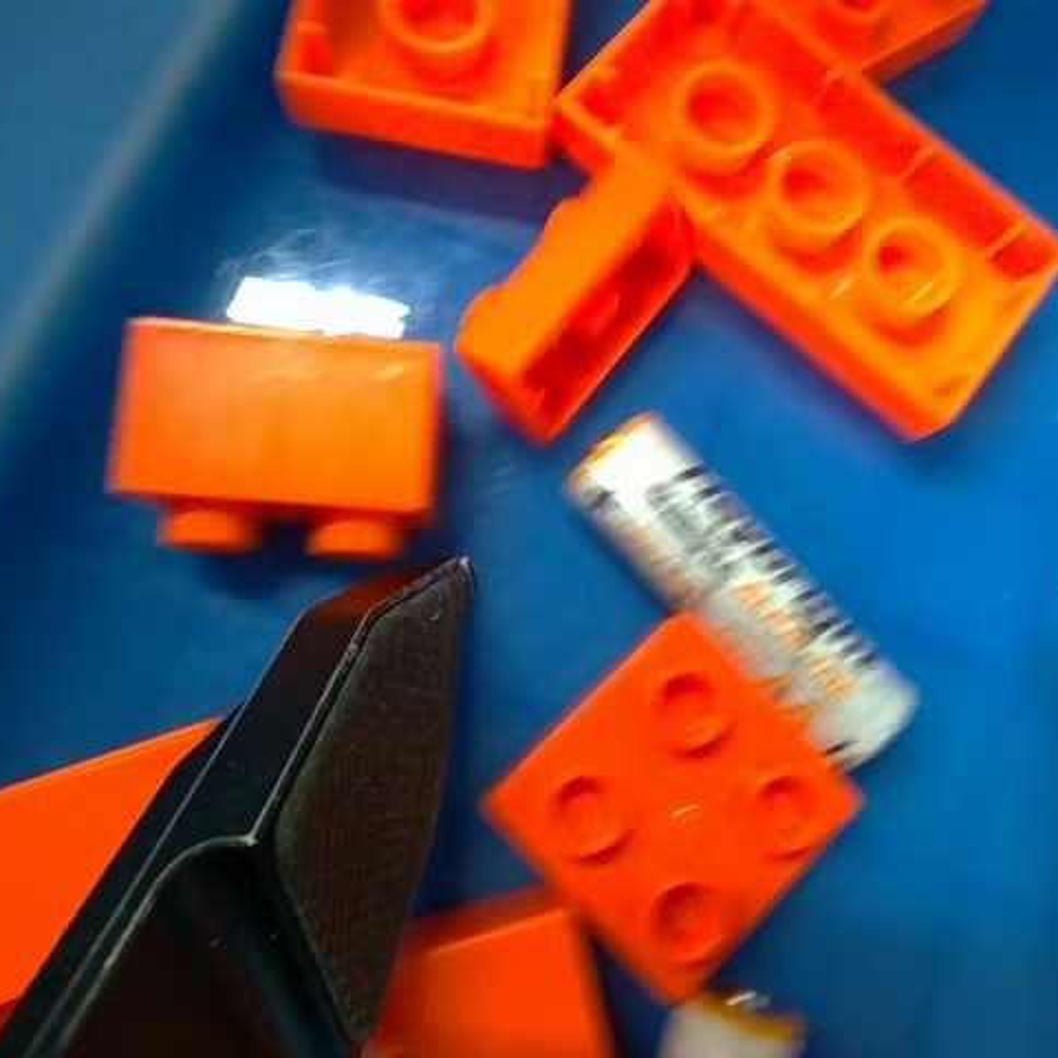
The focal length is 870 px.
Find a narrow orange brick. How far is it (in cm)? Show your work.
Pixel: (576, 287)
Edges: (493, 394), (671, 192)
Size in the image = sqrt((671 - 493)**2 + (394 - 192)**2) = 269 px
Physical size ~ 3.2 cm
Depth = focal length * physical size / size in the image = 870 * 3.2 / 269 = 10.3 cm
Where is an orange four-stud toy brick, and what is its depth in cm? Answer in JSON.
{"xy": [675, 799], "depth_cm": 9.3}
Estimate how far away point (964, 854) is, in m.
0.11
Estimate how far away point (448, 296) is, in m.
0.11
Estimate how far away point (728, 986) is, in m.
0.10
